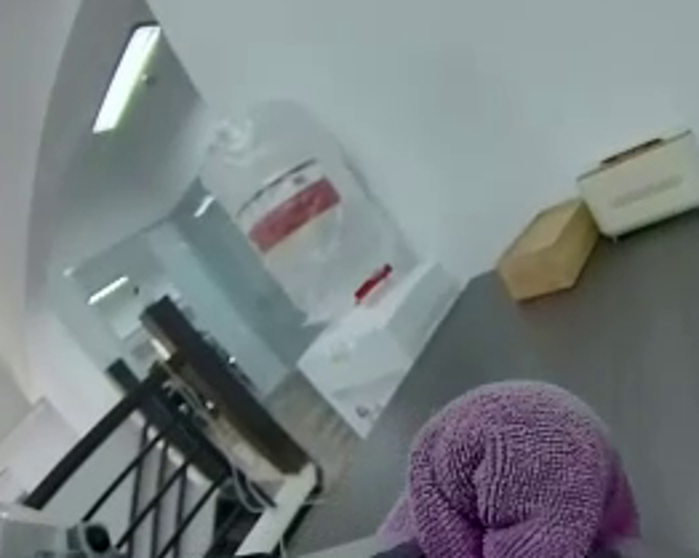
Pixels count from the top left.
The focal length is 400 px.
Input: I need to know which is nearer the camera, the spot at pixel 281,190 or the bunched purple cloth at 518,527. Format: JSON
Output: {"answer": "bunched purple cloth at 518,527"}
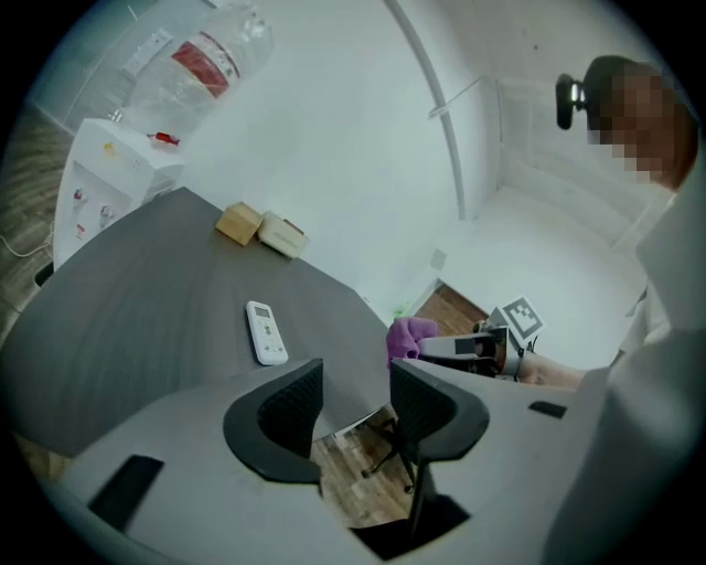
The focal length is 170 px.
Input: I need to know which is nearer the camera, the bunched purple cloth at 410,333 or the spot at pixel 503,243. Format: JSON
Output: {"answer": "bunched purple cloth at 410,333"}
